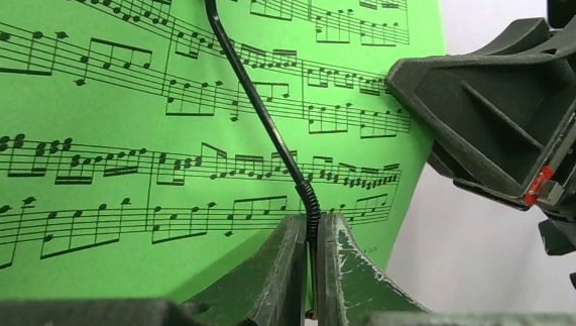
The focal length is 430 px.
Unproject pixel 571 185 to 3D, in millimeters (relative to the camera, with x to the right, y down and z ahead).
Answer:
(127, 10, 181)

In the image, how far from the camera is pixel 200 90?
0.507 feet

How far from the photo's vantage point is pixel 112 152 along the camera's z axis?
0.453ft

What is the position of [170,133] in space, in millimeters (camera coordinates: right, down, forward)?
(-38, -10, 149)

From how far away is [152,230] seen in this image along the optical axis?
0.15 meters

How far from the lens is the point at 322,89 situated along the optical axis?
18.2 centimetres

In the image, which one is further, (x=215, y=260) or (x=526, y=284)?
(x=526, y=284)

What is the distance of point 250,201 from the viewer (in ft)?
0.55

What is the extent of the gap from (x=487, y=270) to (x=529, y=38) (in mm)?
331

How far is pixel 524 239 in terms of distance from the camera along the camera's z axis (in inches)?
18.17

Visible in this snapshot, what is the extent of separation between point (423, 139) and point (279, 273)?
119mm

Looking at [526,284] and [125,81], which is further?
[526,284]

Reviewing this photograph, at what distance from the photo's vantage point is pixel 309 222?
0.13m

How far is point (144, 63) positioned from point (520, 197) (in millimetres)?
154

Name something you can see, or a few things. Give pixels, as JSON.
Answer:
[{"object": "thin black retainer wire", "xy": [252, 96]}]

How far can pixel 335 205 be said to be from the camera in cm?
17.9

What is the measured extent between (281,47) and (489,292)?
415mm

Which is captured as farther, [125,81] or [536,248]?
[536,248]
